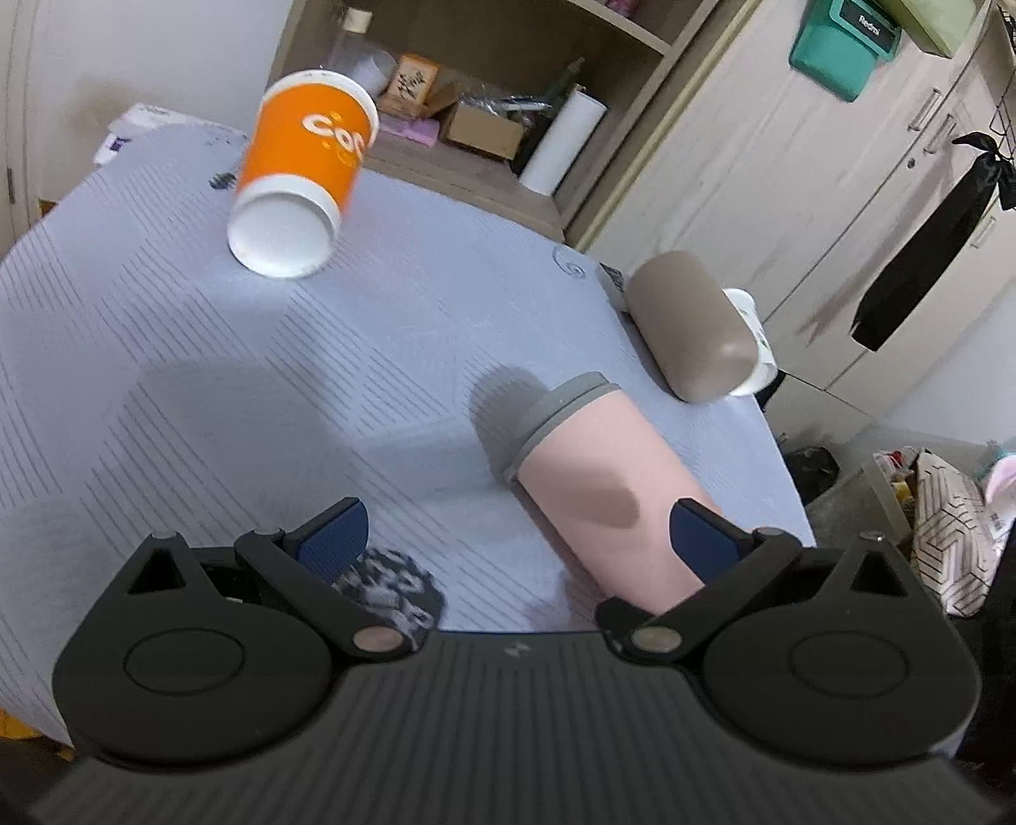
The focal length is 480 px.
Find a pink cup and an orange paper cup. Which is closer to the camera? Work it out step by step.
Pink cup: pixel (594, 465), depth ≈ 18.1 cm
Orange paper cup: pixel (315, 130), depth ≈ 21.5 cm
Comparison: 18.1 < 21.5
Answer: pink cup
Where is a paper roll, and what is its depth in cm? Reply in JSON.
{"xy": [580, 115], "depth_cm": 61.2}
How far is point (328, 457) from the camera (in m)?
0.182
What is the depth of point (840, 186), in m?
0.564
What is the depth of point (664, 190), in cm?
58.6
